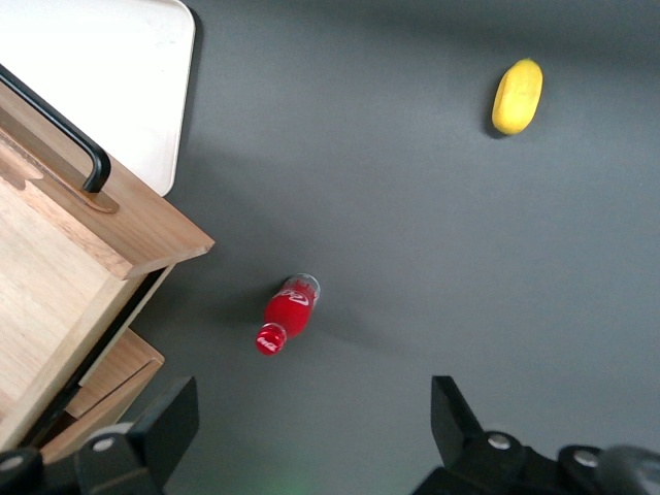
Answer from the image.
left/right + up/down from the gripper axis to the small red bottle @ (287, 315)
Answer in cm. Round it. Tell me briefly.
You'd move 5 centimetres left and 6 centimetres down.
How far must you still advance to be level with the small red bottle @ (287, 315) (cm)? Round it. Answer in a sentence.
The small red bottle @ (287, 315) lies ahead of the gripper tips, along the gripper axis, by 29 centimetres.
